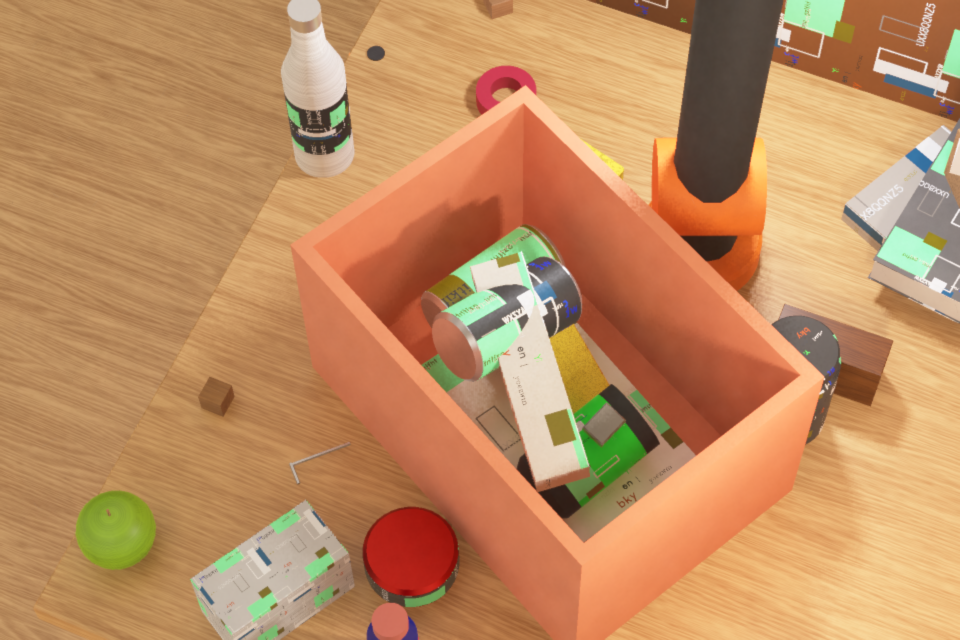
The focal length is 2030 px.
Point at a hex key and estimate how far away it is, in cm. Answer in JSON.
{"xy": [312, 457], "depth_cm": 186.4}
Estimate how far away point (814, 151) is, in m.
2.026
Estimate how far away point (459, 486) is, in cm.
173.3
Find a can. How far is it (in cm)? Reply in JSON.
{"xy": [504, 318], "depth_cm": 171.5}
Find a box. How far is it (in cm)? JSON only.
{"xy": [536, 387], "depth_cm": 170.6}
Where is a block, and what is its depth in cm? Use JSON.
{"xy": [603, 424], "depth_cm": 174.0}
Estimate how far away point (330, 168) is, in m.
2.006
